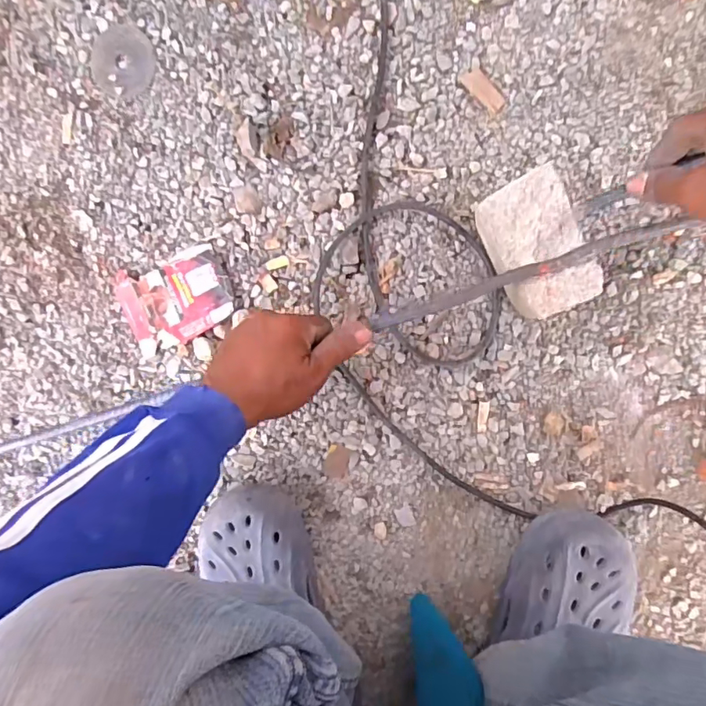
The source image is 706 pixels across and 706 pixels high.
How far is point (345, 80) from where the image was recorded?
479 mm

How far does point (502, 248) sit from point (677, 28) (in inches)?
10.24

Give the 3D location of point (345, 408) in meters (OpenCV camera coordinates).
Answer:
(-0.007, 0.055, 0.505)

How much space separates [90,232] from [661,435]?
1.937ft

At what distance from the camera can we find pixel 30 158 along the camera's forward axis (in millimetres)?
527

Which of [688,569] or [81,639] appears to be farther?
[688,569]

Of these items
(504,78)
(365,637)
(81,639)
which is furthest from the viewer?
(365,637)

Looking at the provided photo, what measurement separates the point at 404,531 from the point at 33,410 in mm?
405

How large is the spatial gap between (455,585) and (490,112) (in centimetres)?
44.8

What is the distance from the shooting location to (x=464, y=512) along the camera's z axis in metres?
0.50

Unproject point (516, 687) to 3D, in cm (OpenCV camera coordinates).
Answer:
(12.2, 25.0, 38.4)

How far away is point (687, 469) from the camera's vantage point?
47.0 centimetres

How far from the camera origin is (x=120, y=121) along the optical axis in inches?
20.20

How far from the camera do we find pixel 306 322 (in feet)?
1.32

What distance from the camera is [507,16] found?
458 millimetres

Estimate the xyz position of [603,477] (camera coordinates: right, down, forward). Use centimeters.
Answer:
(23.4, 11.5, 47.9)

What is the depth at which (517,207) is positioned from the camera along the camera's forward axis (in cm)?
39.7

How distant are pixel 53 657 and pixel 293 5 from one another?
527mm

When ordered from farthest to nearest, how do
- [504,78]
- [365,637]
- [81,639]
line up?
[365,637]
[504,78]
[81,639]

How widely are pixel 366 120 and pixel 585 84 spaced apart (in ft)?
0.64

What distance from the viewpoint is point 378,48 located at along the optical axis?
0.47 m
